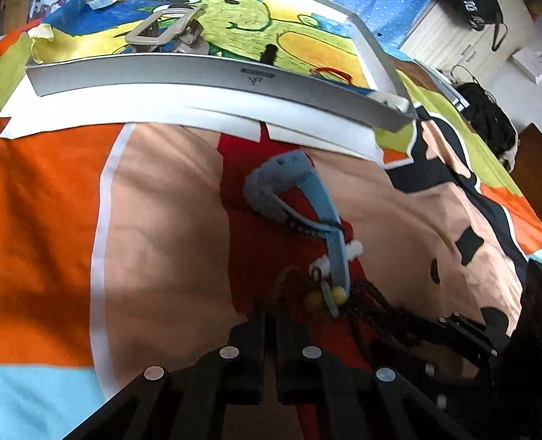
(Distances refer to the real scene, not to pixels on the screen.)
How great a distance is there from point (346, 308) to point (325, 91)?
16.0 cm

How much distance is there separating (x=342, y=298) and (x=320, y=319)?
2.0 cm

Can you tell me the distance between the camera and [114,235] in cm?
11.6

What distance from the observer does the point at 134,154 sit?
13.5 cm

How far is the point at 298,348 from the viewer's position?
77mm

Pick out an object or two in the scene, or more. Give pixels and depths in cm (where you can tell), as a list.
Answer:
- dark bead necklace (375, 308)
- flower pendant (327, 296): 14.7 cm
- blue watch (285, 190): 17.7 cm
- small red ring (330, 74)
- grey tray (202, 72): 13.7 cm
- metal watch band (163, 29)

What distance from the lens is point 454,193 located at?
30.3cm

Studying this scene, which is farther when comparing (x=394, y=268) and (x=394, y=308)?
(x=394, y=268)

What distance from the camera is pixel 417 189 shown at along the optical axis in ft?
0.898

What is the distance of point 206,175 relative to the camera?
0.157 meters

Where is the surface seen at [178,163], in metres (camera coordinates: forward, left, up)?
(0.149, 0.061, 0.039)

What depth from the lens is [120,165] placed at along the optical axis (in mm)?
128

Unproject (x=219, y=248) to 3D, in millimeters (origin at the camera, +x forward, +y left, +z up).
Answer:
(142, 31, -17)

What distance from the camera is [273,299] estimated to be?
0.142 m

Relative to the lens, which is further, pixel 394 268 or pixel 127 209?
pixel 394 268

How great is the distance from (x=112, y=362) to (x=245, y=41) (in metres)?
0.260

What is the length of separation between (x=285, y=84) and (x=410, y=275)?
18.8 centimetres

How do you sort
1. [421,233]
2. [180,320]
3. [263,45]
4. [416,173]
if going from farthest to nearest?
[416,173], [421,233], [263,45], [180,320]
